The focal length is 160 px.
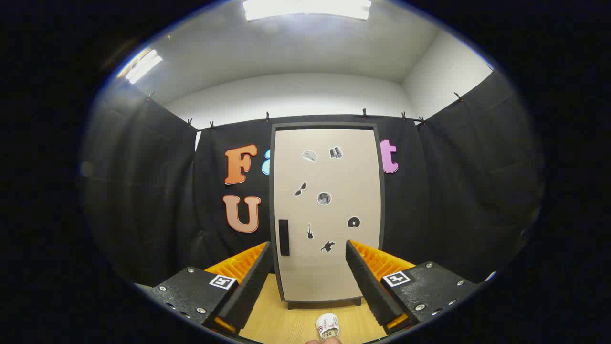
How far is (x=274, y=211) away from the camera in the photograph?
48.0cm

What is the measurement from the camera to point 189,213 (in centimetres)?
87.5

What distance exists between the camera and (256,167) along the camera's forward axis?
103.8cm

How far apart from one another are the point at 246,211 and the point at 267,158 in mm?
440

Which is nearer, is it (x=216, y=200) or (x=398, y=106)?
(x=216, y=200)

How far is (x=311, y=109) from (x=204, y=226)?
61.71 inches

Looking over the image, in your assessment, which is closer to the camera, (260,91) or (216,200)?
(216,200)

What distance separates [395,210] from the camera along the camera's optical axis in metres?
0.930

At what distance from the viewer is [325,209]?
0.474m

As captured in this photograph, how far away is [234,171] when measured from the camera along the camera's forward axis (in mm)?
1041

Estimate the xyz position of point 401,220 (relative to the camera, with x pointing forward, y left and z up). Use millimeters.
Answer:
(915, -634, -332)

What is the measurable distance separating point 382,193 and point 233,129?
121.1 centimetres

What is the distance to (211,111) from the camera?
1.537 metres

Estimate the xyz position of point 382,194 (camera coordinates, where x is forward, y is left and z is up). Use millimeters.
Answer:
(474, -238, -62)

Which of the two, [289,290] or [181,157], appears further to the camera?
[181,157]

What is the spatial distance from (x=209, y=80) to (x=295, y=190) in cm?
249.6

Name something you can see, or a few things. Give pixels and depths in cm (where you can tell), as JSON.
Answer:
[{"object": "small white shoe", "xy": [327, 326]}, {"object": "shoe cabinet", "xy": [327, 210], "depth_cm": 47.4}, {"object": "dark handle", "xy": [284, 237], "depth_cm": 45.1}, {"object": "wooden counter", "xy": [296, 319]}]

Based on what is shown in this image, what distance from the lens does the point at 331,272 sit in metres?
0.445
